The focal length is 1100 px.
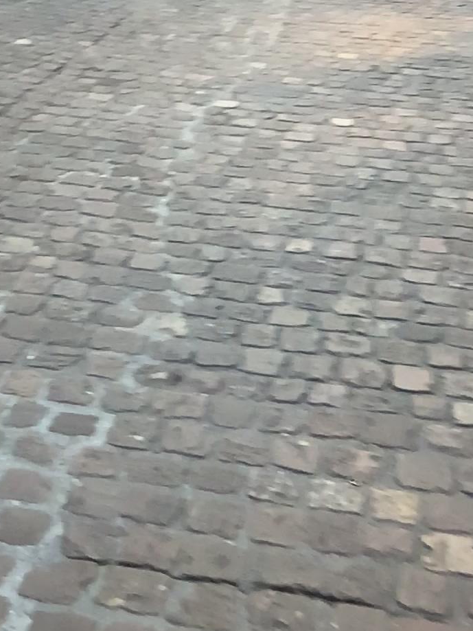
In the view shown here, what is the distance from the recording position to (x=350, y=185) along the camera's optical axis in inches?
133

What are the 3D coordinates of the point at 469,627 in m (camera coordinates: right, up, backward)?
(0.34, -0.46, -1.69)

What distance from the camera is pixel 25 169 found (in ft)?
11.0

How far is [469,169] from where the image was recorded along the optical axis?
3.55 m

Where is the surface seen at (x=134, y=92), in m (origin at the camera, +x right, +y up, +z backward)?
(-0.40, 0.86, -4.16)

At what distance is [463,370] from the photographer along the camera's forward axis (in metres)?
2.38

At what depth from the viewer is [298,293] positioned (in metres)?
2.69

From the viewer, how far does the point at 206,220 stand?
307 cm

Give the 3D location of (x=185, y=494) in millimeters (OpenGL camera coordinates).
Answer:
(-88, -304, -1947)

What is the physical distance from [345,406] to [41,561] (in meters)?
0.73

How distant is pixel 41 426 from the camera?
2.11 metres

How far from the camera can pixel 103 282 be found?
2678 mm

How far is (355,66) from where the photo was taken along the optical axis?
4670mm
